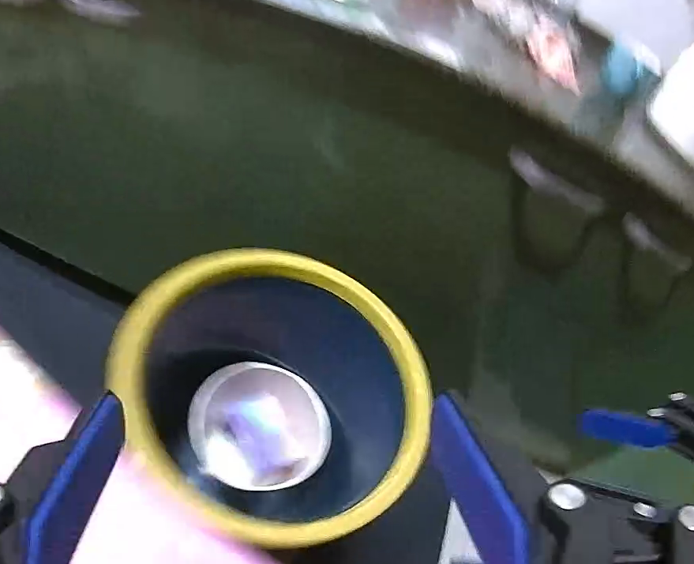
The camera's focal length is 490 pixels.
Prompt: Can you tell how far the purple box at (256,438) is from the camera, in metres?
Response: roughly 0.438 m

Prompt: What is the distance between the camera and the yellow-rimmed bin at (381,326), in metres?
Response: roughly 0.410 m

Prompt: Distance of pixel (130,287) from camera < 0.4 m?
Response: no

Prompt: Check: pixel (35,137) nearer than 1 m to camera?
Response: yes

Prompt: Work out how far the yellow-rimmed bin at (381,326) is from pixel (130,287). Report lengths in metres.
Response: roughly 0.755 m

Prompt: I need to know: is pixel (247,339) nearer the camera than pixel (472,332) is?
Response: yes

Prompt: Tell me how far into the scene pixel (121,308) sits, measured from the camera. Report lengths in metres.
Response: roughly 1.015 m

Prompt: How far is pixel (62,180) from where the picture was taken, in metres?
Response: roughly 0.770 m

